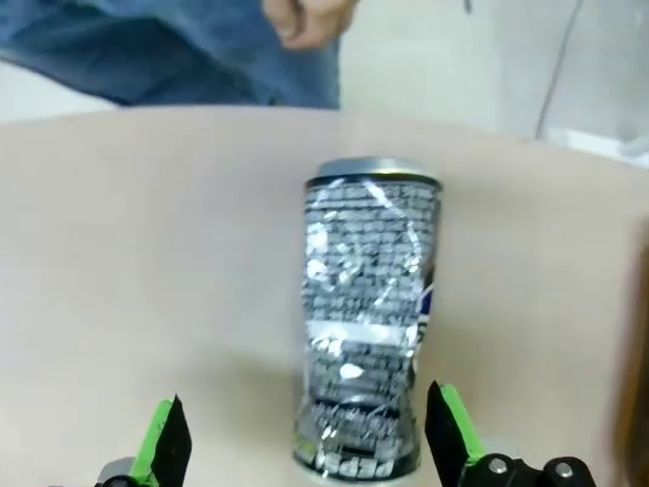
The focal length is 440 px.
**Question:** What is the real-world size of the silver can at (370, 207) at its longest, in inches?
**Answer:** Physically, the silver can at (370, 207) is about 4.4 inches in length.

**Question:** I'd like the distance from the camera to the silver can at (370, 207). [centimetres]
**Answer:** From where the picture was taken, the silver can at (370, 207) is about 14.2 centimetres away.

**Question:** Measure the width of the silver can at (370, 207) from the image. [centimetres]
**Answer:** The real width of the silver can at (370, 207) is roughly 4.3 centimetres.

